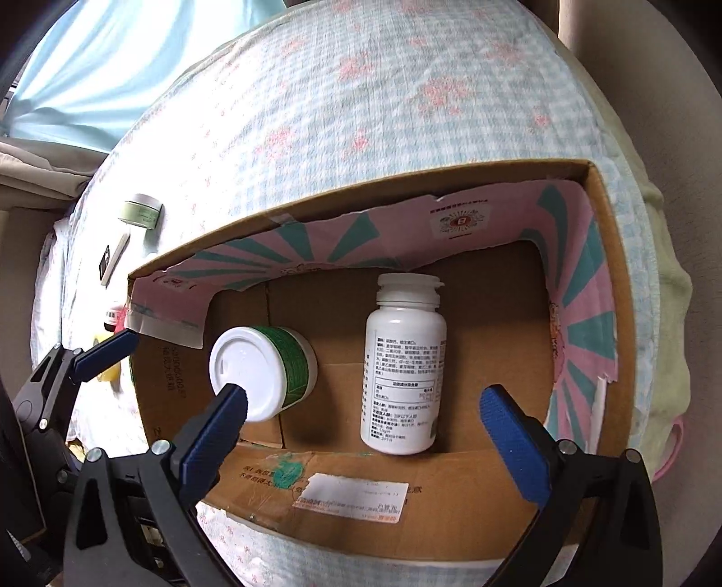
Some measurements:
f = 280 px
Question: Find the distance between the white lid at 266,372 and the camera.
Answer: 17.0cm

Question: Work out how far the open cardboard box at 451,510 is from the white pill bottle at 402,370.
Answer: 8.5cm

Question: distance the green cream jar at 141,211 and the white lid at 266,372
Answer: 33.0cm

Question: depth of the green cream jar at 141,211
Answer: 28.4cm

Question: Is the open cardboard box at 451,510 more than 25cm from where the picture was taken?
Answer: no

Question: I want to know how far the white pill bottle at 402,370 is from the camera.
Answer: 14.5cm

